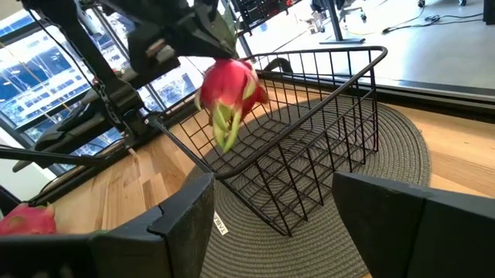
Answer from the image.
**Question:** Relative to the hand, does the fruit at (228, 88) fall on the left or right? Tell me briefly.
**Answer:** Easy: left.

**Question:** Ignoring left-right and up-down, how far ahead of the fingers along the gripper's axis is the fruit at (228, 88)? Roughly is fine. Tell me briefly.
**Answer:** Around 23 centimetres forward.

